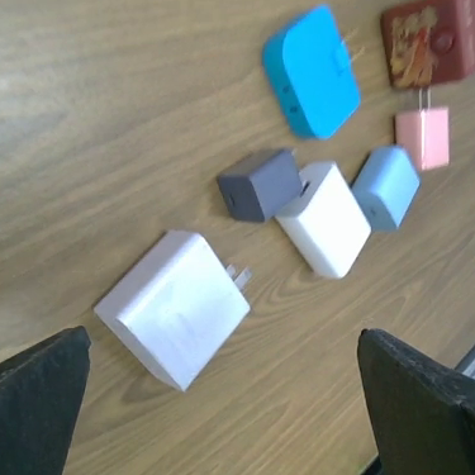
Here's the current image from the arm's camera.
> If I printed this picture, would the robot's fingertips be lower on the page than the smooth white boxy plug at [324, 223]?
Yep.
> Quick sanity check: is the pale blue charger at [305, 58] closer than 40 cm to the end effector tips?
yep
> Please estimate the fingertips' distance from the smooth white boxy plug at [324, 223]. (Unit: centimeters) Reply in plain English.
Close to 16.2 cm.
